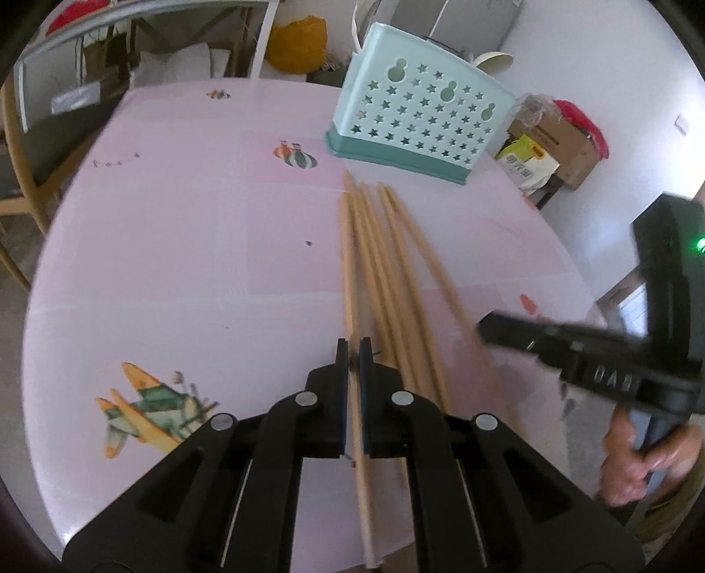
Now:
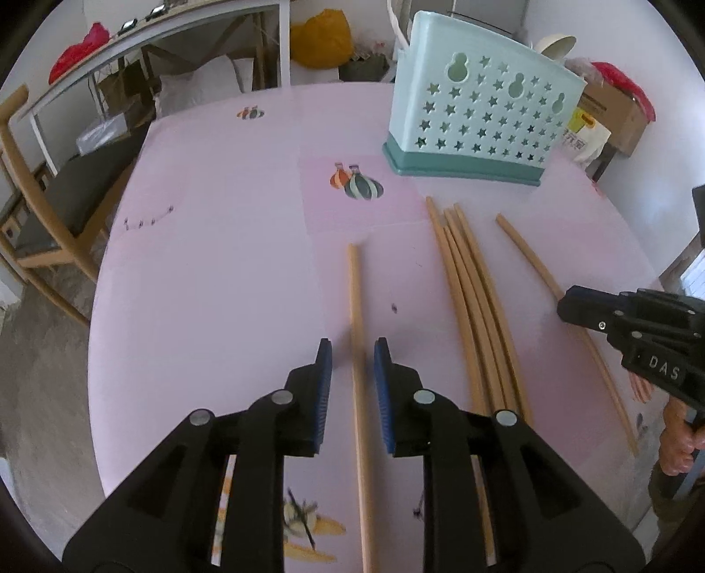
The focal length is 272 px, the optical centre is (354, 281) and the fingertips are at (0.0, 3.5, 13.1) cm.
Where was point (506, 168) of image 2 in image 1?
[433, 164]
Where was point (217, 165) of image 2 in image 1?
[180, 129]
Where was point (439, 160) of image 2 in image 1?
[371, 147]
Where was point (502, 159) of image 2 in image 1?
[429, 154]
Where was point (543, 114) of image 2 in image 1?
[472, 119]
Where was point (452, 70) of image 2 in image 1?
[392, 72]
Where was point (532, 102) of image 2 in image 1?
[462, 107]
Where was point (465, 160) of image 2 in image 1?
[394, 151]
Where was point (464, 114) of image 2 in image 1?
[397, 110]
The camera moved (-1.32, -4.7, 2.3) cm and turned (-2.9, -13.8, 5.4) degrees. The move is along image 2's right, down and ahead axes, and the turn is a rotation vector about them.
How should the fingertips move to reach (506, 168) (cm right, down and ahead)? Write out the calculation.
In image 1: (433, 164)
Lens distortion: too large to triangulate
Estimated depth ~ 23.1 cm
Right of the camera ~ 15.7 cm
Down from the camera ~ -11.7 cm
Offset = (right, down, depth) - fingertips = (15.7, -11.7, 23.1) - (0.0, 3.5, 13.1) = (15.7, -15.2, 10.0) cm
Between the fingers? no
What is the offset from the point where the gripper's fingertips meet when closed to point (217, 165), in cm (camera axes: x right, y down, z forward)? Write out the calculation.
In image 1: (180, 129)
Lens distortion: too large to triangulate
Estimated depth ~ 22.6 cm
Right of the camera ~ -13.5 cm
Down from the camera ~ -11.4 cm
Offset = (right, down, depth) - fingertips = (-13.5, -11.4, 22.6) - (0.0, 3.5, 13.1) = (-13.5, -14.9, 9.5) cm
Between the fingers? no
